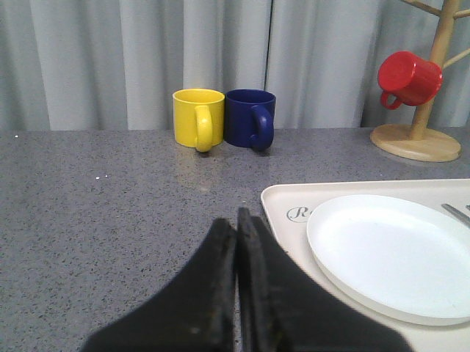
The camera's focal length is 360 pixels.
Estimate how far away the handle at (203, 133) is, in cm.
58.7
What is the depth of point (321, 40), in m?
0.660
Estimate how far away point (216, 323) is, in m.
0.064
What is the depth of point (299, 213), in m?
0.452
